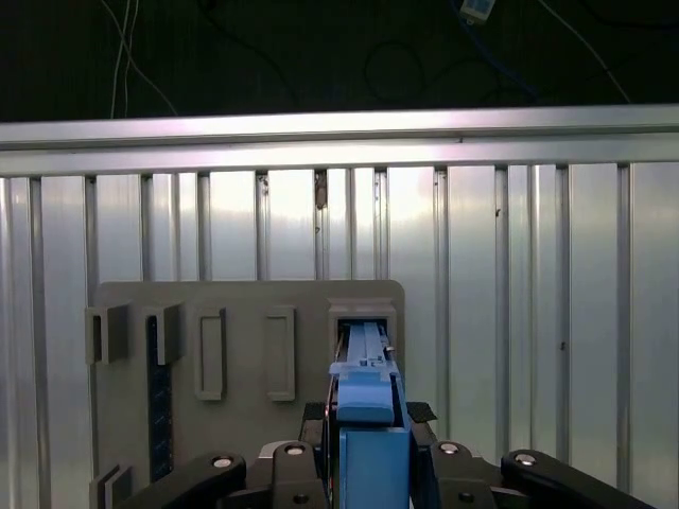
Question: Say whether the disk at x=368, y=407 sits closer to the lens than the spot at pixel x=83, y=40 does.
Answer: Yes.

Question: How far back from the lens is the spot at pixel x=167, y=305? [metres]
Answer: 0.261

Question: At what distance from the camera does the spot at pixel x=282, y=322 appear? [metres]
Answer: 0.266

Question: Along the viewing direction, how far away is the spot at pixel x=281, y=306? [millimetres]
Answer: 266

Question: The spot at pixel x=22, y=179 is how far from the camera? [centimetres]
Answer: 28.7

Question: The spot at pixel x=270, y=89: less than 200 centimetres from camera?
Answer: Yes.

